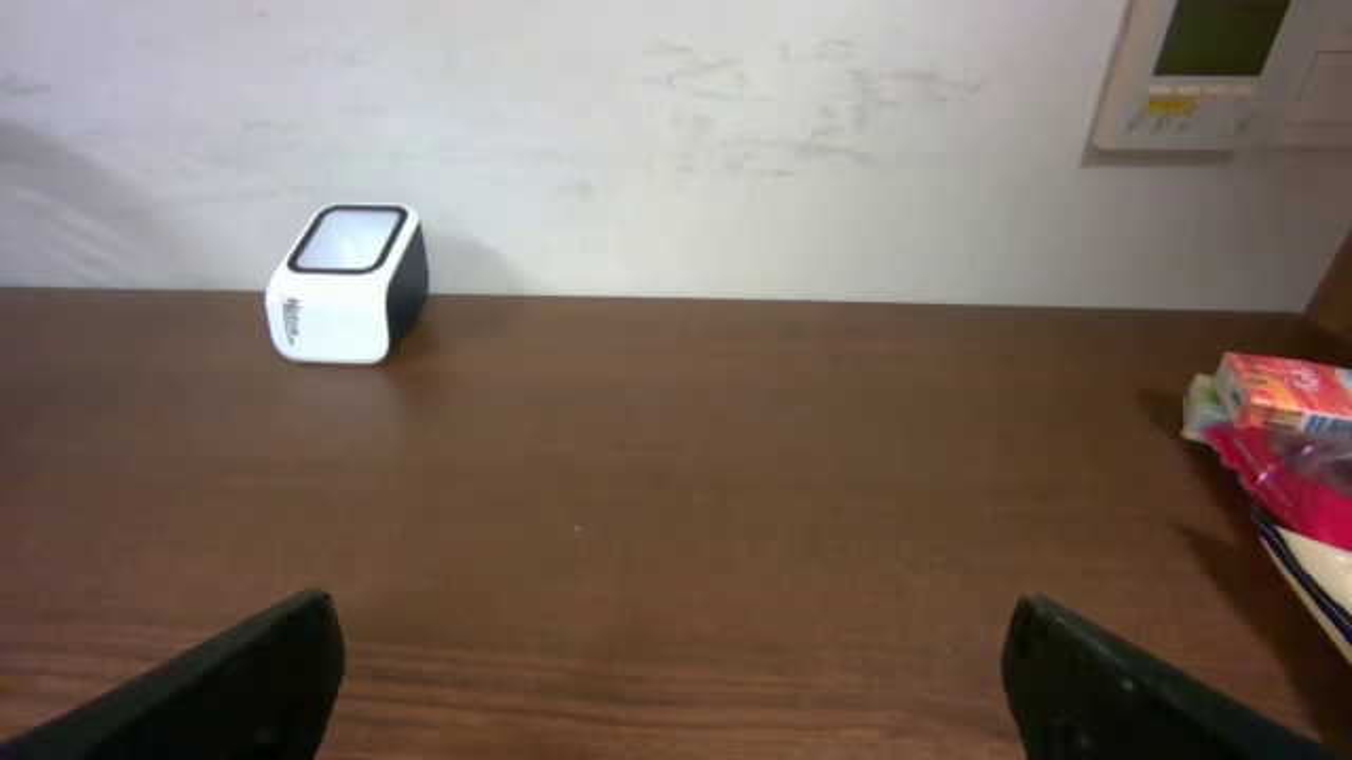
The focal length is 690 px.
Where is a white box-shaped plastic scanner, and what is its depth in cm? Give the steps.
Position in the image: (349, 277)
Opposite edges: (269, 283), (427, 283)
Apparent size = 427 - 269 = 158 px
Physical size ≈ 11.8 cm
Distance from the camera = focal length * physical size / apparent size = 690 * 11.8 / 158 = 51.5 cm
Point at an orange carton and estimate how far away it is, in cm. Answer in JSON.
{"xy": [1289, 393], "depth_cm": 39.3}
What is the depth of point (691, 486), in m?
0.39
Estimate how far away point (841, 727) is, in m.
0.27
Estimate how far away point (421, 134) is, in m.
0.57
